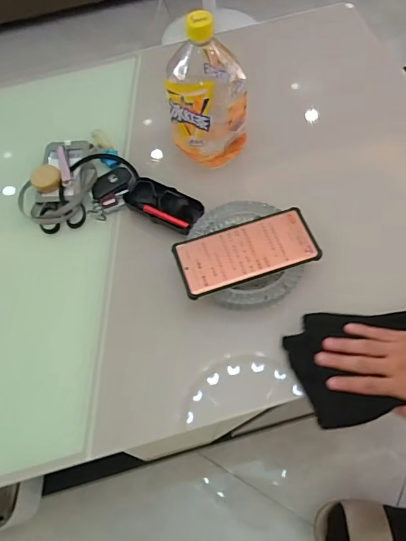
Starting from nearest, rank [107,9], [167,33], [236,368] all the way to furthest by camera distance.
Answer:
[236,368] < [167,33] < [107,9]

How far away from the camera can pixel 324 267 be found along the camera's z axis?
1421 mm

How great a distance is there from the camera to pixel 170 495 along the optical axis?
2.735 feet

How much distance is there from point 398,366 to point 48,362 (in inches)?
19.85

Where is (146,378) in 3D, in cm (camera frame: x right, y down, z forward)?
(-7.0, 13.2, 52.8)

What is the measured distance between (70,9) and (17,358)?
4.841 ft

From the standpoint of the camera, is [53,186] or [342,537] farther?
[342,537]

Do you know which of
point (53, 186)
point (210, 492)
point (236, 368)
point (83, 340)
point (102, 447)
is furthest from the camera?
point (210, 492)

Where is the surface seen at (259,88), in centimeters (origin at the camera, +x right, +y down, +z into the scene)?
(18.0, -57.7, 135.9)

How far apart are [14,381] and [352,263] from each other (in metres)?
1.12

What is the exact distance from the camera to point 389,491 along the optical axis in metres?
0.83

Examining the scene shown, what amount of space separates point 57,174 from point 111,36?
1196 mm

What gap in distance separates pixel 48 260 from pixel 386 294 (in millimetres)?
1021

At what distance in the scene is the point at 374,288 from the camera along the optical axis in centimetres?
133.6

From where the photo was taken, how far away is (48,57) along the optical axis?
164.0 cm

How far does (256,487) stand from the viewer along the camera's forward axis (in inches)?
33.51

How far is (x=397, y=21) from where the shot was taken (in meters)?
1.44

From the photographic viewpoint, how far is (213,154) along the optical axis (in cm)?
61.4

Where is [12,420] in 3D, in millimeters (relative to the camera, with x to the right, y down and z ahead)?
(-274, 215, 618)

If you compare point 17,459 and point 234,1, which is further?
point 234,1

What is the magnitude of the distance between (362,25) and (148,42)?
748mm

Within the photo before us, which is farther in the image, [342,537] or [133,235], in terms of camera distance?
[342,537]

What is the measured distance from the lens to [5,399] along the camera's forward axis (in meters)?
0.64
